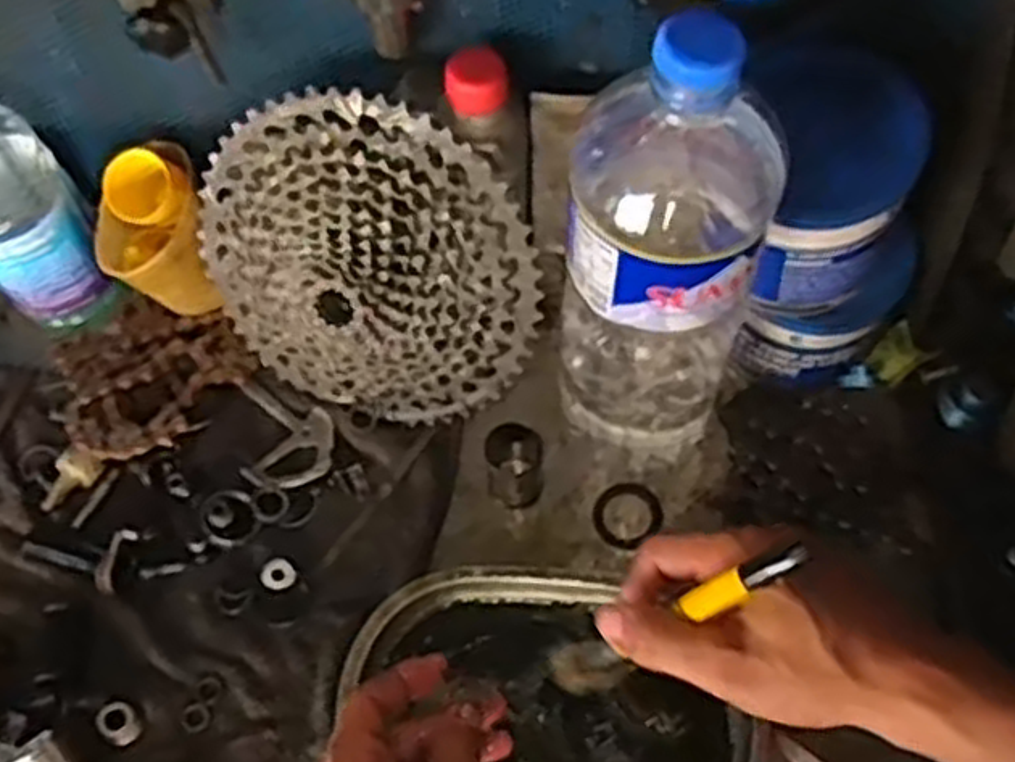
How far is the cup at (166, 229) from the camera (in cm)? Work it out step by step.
Edges: (145, 143), (186, 317)
Actual span ≈ 10.5 cm
Span in the image = √((186 − 145)² + (317 − 143)²) = 179 px
Focal length ≈ 1080 px
Distance = focal length × actual span / span in the image = 1080 × 10.5 / 179 = 63.4 cm
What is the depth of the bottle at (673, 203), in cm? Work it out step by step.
Edges: (726, 18), (593, 435)
Actual span ≈ 20.5 cm
Span in the image = √((726 − 593)² + (435 − 18)²) = 438 px
Distance = focal length × actual span / span in the image = 1080 × 20.5 / 438 = 50.5 cm
